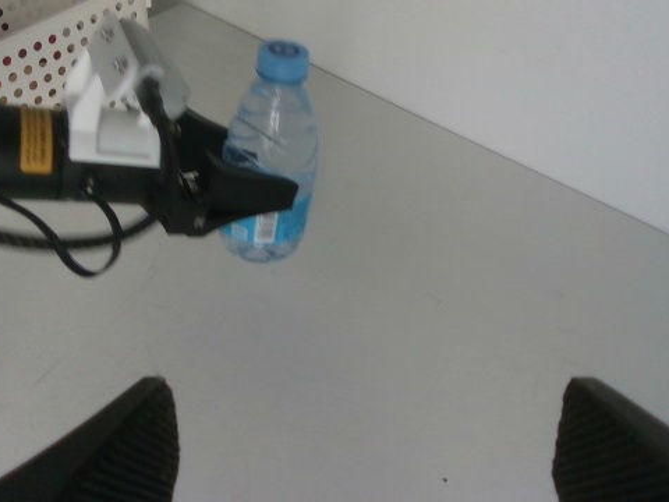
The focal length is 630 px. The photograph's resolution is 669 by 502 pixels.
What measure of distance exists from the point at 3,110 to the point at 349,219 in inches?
13.01

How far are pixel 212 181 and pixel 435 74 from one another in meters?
0.372

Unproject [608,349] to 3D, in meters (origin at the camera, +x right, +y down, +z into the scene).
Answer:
(0.223, 0.080, 0.515)

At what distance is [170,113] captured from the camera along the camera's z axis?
349 millimetres

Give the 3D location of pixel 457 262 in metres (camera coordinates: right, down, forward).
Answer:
(0.113, 0.011, 0.575)

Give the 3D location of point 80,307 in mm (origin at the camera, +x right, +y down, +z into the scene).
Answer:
(-211, 47, 525)

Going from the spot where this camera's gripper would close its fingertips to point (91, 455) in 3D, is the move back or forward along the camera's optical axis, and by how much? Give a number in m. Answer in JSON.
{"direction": "back", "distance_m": 0.033}

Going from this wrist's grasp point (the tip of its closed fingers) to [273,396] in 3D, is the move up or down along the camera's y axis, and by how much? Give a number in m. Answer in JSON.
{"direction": "down", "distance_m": 0.078}

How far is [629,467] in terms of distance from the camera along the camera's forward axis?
0.303 ft

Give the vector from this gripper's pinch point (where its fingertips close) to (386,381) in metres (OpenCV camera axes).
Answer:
(0.034, 0.070, 0.370)

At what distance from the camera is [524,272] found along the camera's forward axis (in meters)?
0.569

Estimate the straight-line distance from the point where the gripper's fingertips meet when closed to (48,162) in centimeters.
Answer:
28.6

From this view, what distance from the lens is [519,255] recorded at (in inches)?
22.91

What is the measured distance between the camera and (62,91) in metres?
0.599

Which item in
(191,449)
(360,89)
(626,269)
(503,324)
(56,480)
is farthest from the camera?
(360,89)

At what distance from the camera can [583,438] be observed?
0.107m

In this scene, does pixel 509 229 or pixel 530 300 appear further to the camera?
pixel 509 229

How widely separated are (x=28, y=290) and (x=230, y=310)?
171 mm

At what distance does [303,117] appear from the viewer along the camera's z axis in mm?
414

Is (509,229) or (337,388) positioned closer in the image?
(337,388)

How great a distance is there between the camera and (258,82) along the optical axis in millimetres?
402

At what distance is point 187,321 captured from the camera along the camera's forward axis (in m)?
0.520

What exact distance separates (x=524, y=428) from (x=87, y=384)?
0.328 metres

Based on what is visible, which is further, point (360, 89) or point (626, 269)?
point (360, 89)

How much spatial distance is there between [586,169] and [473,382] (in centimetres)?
26.2

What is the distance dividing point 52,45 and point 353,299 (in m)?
0.346

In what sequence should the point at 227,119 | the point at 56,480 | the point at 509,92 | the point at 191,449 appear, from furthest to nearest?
the point at 227,119
the point at 509,92
the point at 191,449
the point at 56,480
